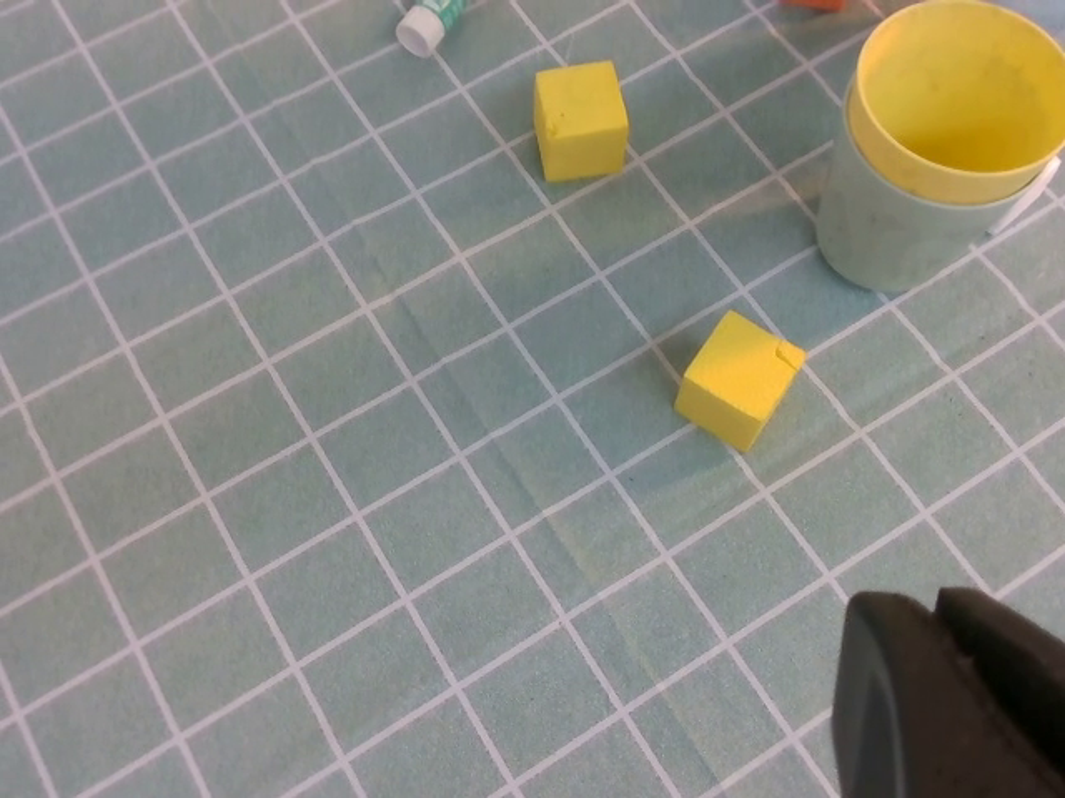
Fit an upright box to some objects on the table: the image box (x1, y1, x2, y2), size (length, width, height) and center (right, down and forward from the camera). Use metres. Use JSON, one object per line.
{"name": "yellow cube", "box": [676, 311, 805, 452], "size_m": [0.038, 0.035, 0.035], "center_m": [0.081, -0.004, 0.402]}
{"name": "light green cup", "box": [815, 115, 1060, 293], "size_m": [0.076, 0.035, 0.079], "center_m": [0.148, -0.066, 0.402]}
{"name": "yellow cube", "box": [534, 62, 629, 181], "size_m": [0.038, 0.036, 0.037], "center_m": [0.020, -0.119, 0.450]}

